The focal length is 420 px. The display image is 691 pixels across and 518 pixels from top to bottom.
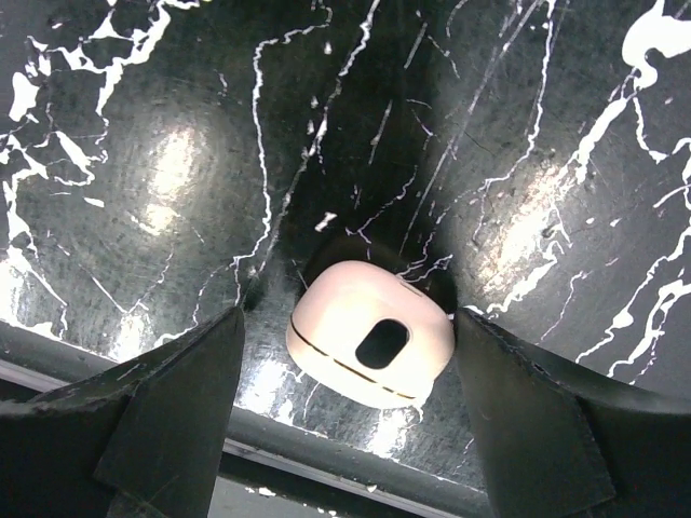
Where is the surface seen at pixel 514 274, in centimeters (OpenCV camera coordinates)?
(5.8, 0.4, 14.7)

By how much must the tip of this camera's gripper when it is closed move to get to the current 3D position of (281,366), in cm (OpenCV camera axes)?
(-2.5, 2.1, 1.8)

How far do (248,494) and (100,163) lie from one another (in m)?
0.16

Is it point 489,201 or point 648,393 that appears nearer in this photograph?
point 648,393

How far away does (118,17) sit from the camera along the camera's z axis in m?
0.12

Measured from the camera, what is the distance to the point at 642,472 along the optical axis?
0.06m

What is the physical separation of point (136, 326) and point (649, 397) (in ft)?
0.53

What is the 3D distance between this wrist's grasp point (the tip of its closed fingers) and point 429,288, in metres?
0.03

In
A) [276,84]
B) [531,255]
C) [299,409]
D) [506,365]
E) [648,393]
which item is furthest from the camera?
[299,409]

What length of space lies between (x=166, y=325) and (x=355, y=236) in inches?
3.17

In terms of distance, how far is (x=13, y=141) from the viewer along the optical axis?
0.437 feet

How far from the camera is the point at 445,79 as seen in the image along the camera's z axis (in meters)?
0.12

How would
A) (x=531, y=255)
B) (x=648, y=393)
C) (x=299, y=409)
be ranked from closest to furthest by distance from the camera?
1. (x=648, y=393)
2. (x=531, y=255)
3. (x=299, y=409)

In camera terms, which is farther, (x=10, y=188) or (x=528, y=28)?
(x=10, y=188)

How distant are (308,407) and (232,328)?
0.06 meters

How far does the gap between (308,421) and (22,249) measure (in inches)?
4.96

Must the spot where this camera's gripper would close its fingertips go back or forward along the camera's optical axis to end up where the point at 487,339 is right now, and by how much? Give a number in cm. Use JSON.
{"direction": "back", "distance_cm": 3.8}

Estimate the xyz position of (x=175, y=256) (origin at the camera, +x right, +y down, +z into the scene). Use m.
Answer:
(-0.061, -0.003, 0.148)

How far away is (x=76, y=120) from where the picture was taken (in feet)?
0.43

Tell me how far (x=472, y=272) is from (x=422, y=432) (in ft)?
0.25

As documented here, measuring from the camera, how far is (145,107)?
0.419ft

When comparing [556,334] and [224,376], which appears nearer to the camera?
[224,376]

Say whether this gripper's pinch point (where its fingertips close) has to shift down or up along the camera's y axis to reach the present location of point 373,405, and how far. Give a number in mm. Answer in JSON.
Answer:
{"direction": "down", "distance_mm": 29}

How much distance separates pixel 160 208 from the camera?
0.463ft

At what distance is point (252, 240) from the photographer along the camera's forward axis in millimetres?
145

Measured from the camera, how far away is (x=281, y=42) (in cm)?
12.0

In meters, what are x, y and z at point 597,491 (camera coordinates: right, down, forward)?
(0.038, 0.035, 0.064)
